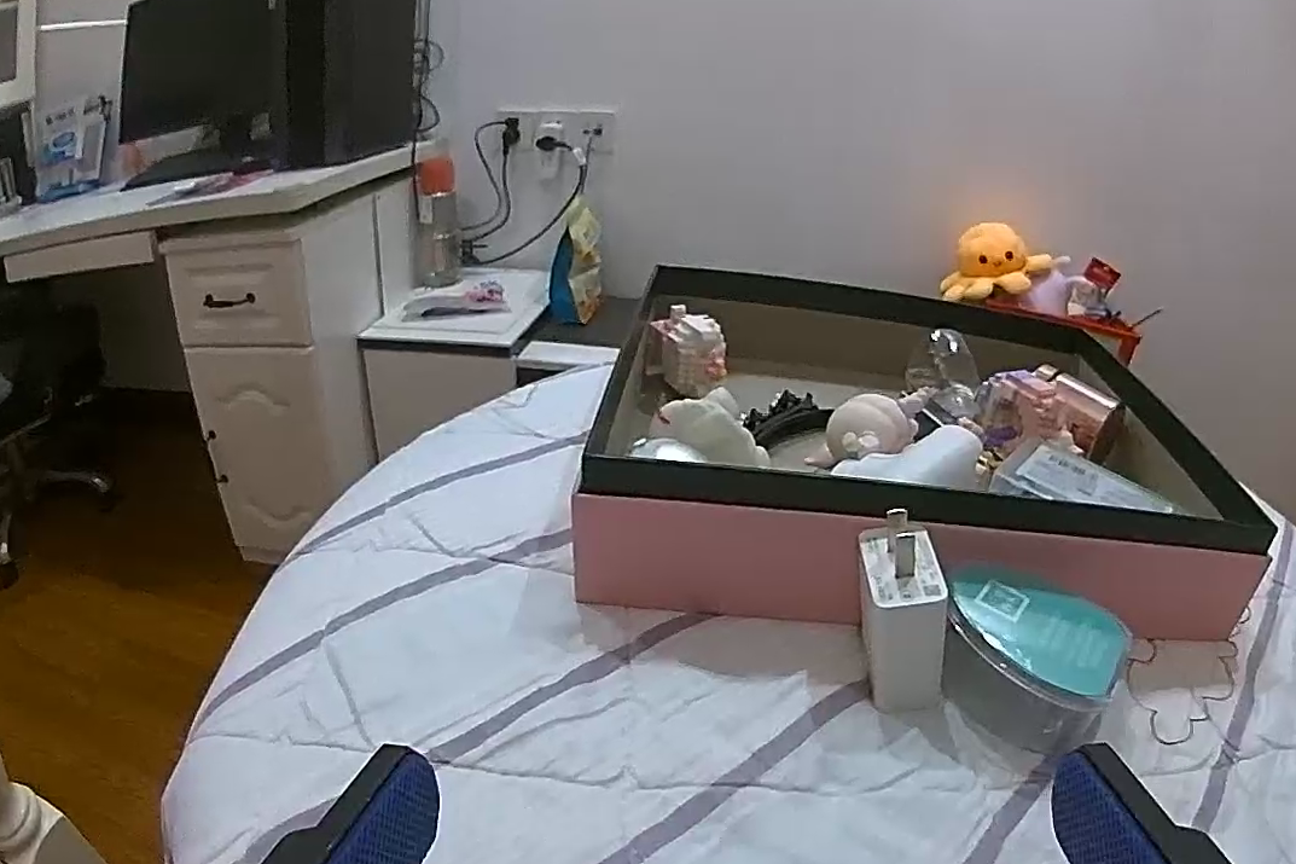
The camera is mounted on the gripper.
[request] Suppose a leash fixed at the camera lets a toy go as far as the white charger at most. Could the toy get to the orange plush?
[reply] No
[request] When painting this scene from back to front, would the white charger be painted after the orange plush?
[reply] Yes
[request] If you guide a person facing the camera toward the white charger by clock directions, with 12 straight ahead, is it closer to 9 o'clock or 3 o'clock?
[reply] 9 o'clock
